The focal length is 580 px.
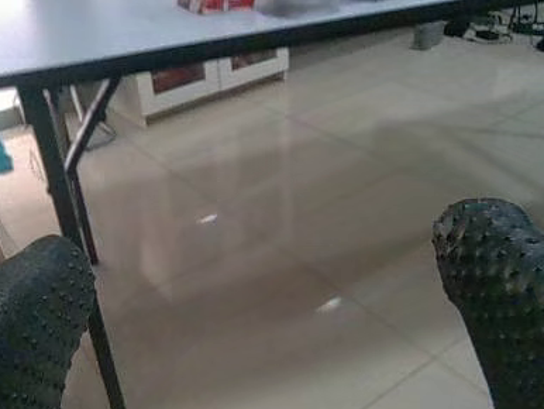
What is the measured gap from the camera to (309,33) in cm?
65.7

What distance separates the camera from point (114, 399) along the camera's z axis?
0.835 m

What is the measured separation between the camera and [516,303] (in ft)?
0.259

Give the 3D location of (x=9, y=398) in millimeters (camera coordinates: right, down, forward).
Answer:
(-30, 22, 61)

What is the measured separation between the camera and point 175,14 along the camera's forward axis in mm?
705

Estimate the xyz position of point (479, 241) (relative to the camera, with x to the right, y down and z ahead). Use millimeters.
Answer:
(32, 6, 90)

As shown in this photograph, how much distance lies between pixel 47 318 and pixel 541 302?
6.4 cm

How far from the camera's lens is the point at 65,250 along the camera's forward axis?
8.9 cm

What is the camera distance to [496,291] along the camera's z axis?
83 mm

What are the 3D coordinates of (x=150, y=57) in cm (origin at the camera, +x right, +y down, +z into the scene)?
(-13.1, -15.6, 60.0)

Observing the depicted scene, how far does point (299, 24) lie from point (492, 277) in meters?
0.599

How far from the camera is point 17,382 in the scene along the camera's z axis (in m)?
0.063

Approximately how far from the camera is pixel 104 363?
0.799 metres

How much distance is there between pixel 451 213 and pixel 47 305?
0.221 ft

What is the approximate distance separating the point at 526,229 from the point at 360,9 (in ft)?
2.096

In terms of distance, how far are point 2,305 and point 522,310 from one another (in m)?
0.066

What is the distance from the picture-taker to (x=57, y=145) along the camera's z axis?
2.113ft

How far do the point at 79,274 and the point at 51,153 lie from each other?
0.599 m
